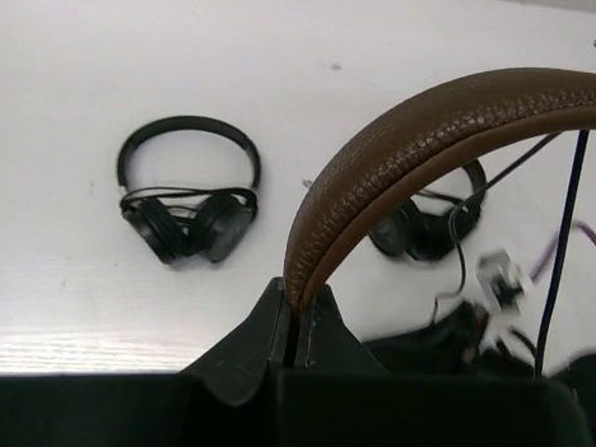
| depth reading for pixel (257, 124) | 59 cm |
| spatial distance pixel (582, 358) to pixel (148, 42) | 55 cm |
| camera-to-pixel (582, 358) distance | 37 cm |
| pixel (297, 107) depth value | 60 cm |
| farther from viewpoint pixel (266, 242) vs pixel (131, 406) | Pixel (266, 242) |
